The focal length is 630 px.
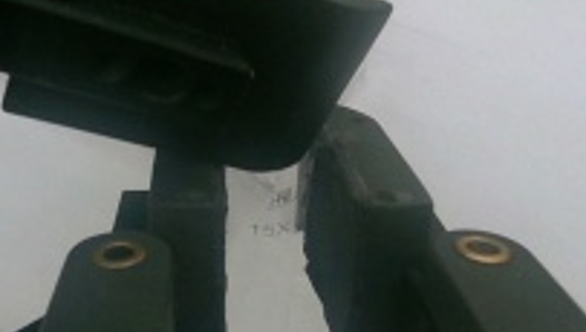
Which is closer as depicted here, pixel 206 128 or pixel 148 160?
pixel 206 128

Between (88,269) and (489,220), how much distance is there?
0.192 meters

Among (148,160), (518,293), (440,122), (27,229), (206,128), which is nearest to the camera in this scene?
(518,293)

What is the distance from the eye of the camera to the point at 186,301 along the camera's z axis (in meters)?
0.080

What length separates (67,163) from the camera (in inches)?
9.55

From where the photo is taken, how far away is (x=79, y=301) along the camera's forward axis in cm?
6.3

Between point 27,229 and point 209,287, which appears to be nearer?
point 209,287

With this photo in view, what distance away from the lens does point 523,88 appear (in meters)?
0.290

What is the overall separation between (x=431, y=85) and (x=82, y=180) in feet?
0.515

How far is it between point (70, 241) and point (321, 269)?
5.79 inches

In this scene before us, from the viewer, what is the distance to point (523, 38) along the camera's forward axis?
31.7 centimetres

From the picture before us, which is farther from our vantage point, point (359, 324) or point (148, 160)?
point (148, 160)

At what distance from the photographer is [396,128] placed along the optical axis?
0.878 feet

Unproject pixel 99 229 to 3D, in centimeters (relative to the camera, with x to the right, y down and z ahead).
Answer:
(-7.0, 2.3, 22.1)

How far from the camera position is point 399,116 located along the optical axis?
0.272m

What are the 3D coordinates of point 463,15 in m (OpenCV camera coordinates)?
(0.084, -0.076, 0.328)

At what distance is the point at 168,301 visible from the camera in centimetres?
6.5

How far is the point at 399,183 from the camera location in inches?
3.31

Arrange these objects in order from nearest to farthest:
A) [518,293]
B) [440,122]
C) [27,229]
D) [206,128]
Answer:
[518,293], [206,128], [27,229], [440,122]

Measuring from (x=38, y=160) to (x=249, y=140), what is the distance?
173mm

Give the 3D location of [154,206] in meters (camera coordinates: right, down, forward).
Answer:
(-0.017, 0.005, 0.077)

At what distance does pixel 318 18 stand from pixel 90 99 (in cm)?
3.4
